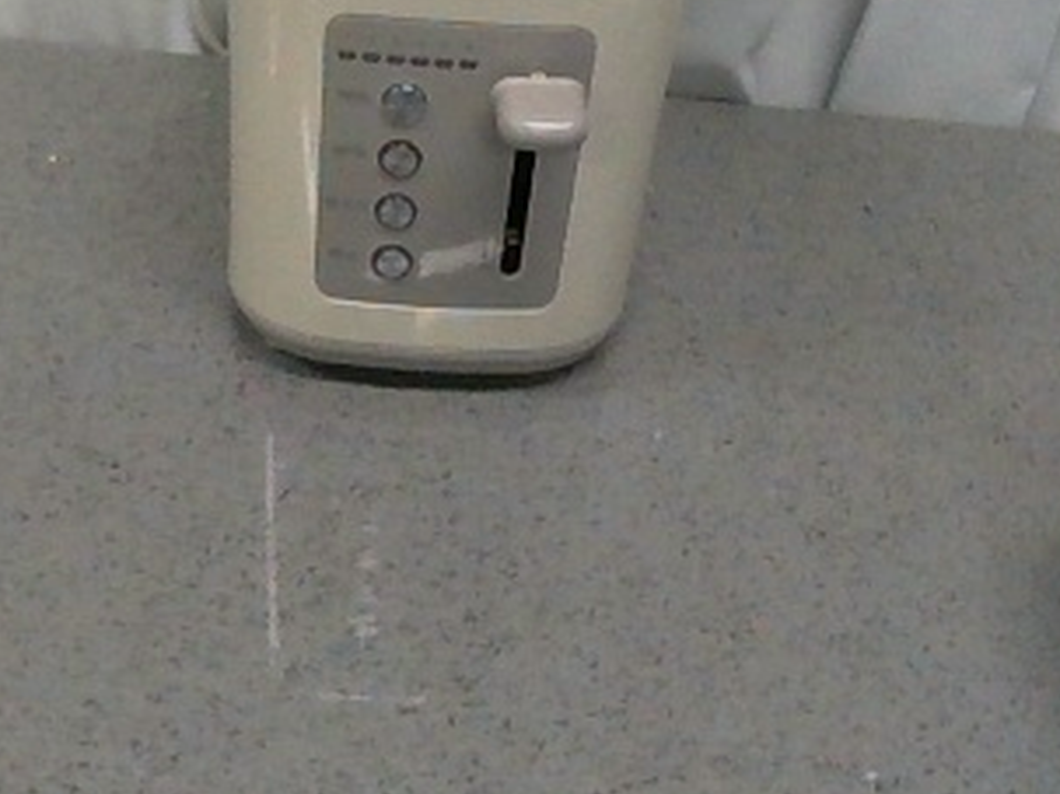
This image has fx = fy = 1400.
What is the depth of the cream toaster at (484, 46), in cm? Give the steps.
Physical size ≈ 14.2 cm
Opposite edges: (231, 37), (668, 54)
Apparent size = √((668 − 231)² + (54 − 37)²) = 437 px
Distance = focal length × physical size ÷ apparent size = 1400 × 14.2 ÷ 437 = 45.5 cm
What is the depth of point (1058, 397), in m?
0.541
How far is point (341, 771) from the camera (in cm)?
38.4
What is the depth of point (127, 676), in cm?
40.6
